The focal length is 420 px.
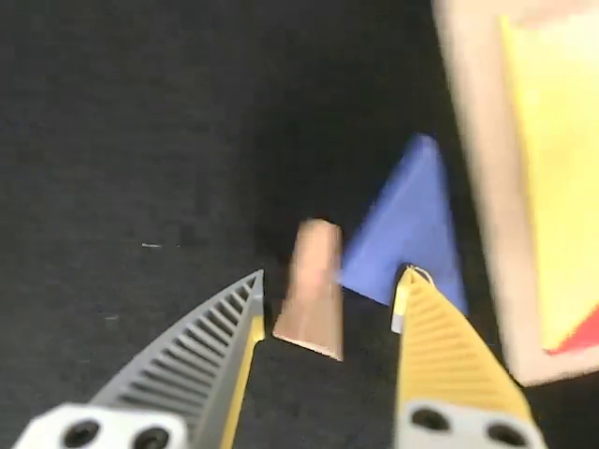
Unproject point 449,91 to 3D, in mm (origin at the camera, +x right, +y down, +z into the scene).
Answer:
(40, -32, 107)

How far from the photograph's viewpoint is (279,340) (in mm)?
139

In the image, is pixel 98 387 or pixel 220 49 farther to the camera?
pixel 98 387

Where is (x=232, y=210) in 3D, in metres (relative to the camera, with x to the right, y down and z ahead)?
(-0.016, -0.002, 0.120)

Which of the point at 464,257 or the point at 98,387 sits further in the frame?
the point at 98,387

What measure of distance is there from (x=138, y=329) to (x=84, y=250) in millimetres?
31

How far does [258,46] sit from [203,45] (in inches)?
0.52

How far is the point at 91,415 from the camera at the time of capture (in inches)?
2.85

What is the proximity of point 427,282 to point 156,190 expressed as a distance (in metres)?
0.078

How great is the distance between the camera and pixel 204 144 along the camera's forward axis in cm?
11.2

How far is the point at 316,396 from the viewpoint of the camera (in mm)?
150

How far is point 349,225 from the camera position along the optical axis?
4.82 inches

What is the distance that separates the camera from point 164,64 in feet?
0.341

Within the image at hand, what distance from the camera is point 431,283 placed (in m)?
0.124

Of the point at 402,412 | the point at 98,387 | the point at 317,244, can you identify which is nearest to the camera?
the point at 402,412

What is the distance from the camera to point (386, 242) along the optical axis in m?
0.120

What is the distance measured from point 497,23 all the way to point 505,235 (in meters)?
0.054

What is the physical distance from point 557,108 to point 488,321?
6.8 centimetres

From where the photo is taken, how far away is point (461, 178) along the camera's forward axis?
11.7 centimetres

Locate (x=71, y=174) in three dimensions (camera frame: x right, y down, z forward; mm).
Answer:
(-59, -12, 116)

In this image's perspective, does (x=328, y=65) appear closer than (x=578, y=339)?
Yes

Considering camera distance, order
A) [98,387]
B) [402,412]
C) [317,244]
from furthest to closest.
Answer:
[98,387], [317,244], [402,412]

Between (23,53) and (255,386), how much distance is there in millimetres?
120
